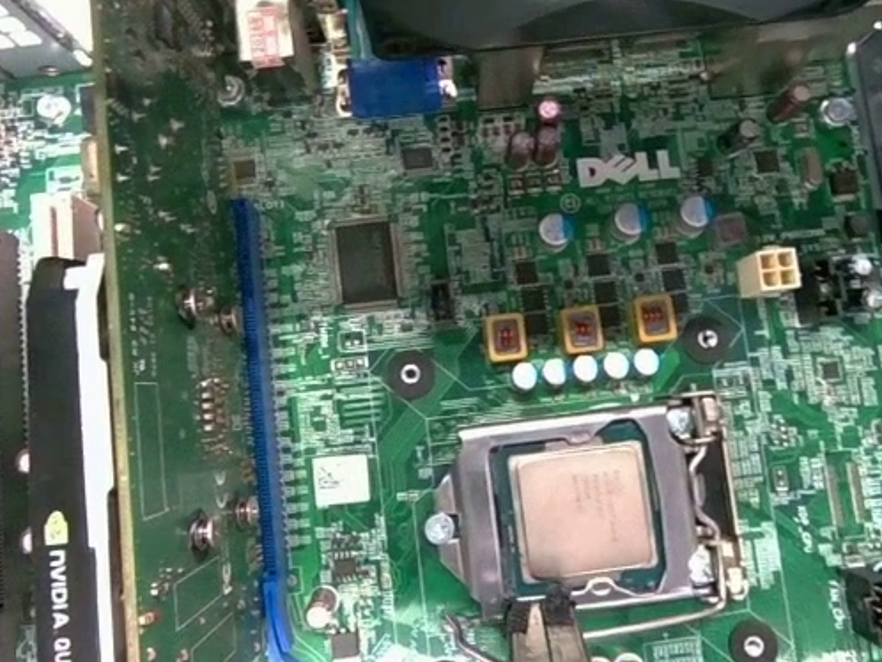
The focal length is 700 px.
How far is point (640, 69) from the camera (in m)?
0.185
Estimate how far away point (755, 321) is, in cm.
17.8
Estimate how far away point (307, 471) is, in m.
0.171
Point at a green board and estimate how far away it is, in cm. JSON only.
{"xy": [436, 207], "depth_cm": 17.9}
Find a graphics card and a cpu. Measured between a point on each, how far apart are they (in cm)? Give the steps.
Graphics card: pixel (64, 492), depth: about 10.1 cm
Cpu: pixel (585, 512), depth: about 16.6 cm
Offset across the image: about 8.9 cm
Depth offset = 16.6 - 10.1 = 6.5 cm
Distance = sqrt(offset across the image^2 + depth offset^2) = sqrt(8.9^2 + 6.5^2) = 11.0 cm
